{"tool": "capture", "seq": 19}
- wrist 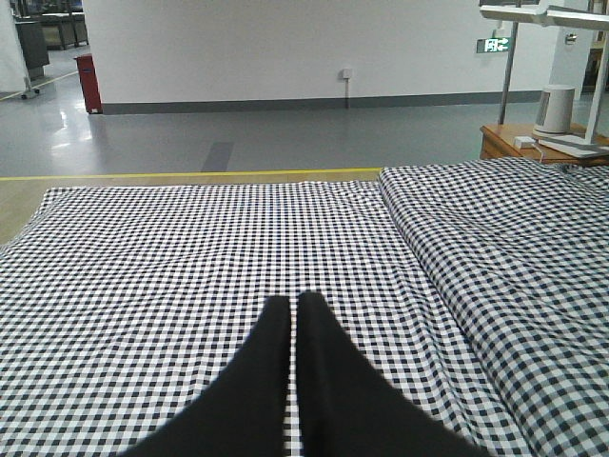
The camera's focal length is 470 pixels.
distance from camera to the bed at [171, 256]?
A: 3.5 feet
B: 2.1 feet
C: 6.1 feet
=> A
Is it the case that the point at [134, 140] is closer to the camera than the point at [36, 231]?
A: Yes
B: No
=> B
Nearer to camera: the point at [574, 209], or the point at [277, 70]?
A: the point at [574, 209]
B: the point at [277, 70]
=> A
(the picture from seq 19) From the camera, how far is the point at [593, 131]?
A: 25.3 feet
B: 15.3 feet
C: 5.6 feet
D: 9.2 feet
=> C
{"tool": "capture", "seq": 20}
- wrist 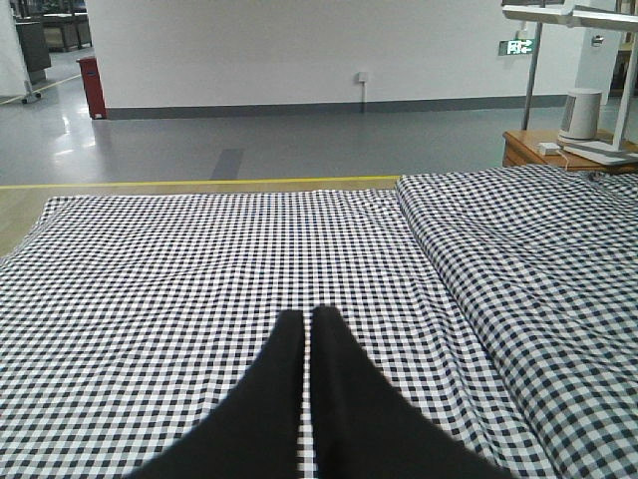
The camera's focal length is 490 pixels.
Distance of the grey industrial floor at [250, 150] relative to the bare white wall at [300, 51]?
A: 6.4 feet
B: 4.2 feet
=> B
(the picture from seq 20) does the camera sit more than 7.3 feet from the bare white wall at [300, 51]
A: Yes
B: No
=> A
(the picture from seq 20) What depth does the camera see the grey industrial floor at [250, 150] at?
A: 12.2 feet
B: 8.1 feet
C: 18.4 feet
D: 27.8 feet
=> A
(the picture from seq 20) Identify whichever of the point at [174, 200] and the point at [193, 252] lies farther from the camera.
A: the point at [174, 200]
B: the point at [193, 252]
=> A
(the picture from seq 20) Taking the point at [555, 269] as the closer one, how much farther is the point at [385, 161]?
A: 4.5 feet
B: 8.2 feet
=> B
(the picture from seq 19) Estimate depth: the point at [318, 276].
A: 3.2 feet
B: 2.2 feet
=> A
